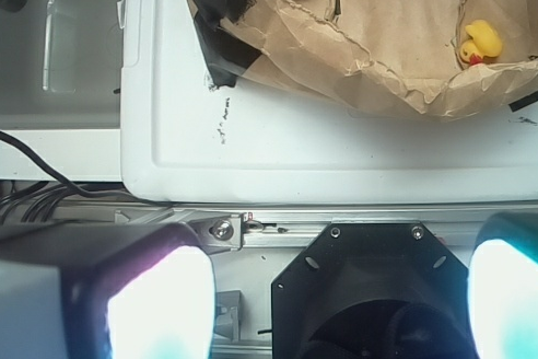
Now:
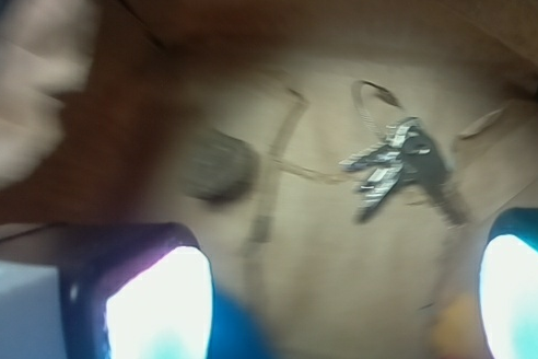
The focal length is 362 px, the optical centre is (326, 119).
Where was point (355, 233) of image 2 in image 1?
[399, 1]
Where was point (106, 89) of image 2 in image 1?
out of view
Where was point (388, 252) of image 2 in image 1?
[423, 9]
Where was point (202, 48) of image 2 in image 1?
out of view
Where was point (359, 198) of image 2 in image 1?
out of view
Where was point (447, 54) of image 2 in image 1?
out of view
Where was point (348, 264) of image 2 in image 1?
[397, 20]
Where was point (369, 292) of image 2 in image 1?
[414, 35]
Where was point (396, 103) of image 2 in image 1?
out of view
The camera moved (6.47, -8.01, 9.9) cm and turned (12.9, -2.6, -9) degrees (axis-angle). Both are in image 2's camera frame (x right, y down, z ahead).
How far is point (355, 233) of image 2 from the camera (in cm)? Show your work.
Same point in image 1: (399, 1)
Lens distortion: small
With the camera's turn undone = (399, 1) rotated by (-12.9, 2.6, 9) degrees = (424, 99)
Shift in y = 99 − 233 = -134 px
Pixels from centre = 99 − 119 = -20 px
Depth = (focal length × move down − pixels from centre × move ahead) ÷ shift = (362 × (-8.01) − (-20) × 9.9) ÷ (-134) = (-2899.62 − (-198)) ÷ (-134) = -2701.62 ÷ (-134) = 20.2 cm
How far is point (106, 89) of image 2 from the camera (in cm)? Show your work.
Same point in image 1: out of view, so can't triangulate
Depth ≈ 19.5 cm
